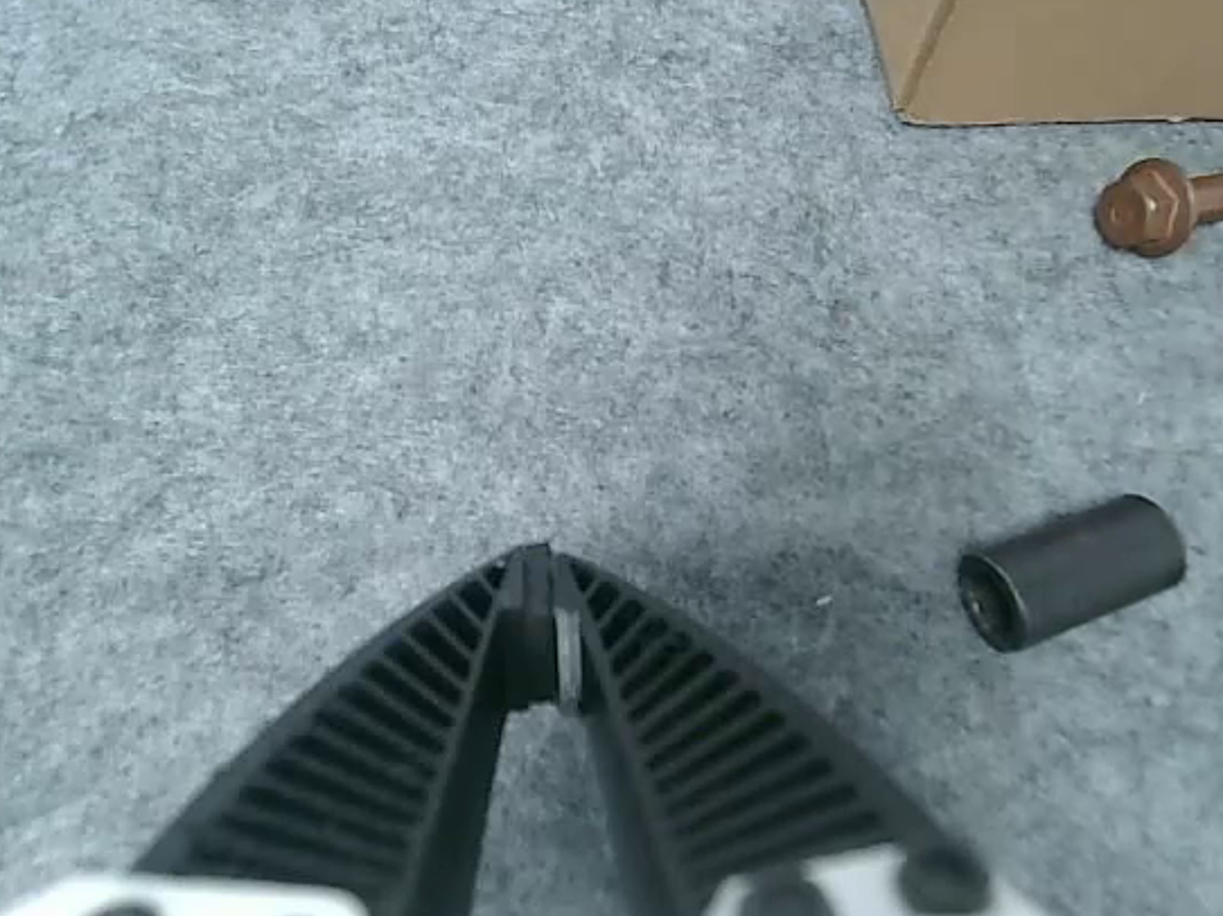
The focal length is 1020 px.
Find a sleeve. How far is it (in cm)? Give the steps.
Location: (1070, 571)
Edge pixels: (967, 611), (1174, 528)
Apparent span = sqrt((1174 - 967)**2 + (611 - 528)**2) = 223 px
Actual span ~ 3.8 cm
Distance from the camera = focal length * actual span / apparent span = 1020 * 3.8 / 223 = 17.4 cm
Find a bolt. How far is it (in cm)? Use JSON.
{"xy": [1160, 204], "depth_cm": 21.0}
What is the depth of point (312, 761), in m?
0.09
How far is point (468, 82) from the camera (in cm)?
23.4
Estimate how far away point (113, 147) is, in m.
0.22
